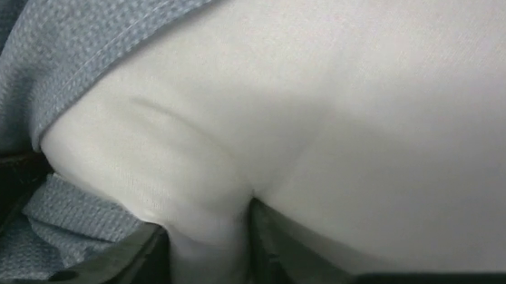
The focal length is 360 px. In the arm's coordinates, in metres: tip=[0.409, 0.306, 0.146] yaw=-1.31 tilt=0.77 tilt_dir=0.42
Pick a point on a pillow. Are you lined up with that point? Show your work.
Pillow: pixel (348, 103)
Spot straight below the gripper: (215, 209)
Gap right in the picture ≈ 0.046 m
Gap up in the picture ≈ 0.041 m
Picture right, in the arm's axes = (cos(yaw), sin(yaw)) = (cos(-1.31), sin(-1.31)) = (0.258, -0.966)
Picture up, in the arm's axes = (-sin(yaw), cos(yaw)) = (0.966, 0.258)
Move = gap right × picture right + gap up × picture up = 0.046 × (0.258, -0.966) + 0.041 × (0.966, 0.258) = (0.051, -0.034) m
New position = tip + move = (0.409, 0.306) + (0.051, -0.034) = (0.460, 0.272) m
Distance to move = √(0.051² + (-0.034)²) = 0.061 m
Lined up (within 0.02 m)? 0.061 ≥ 0.02, so no
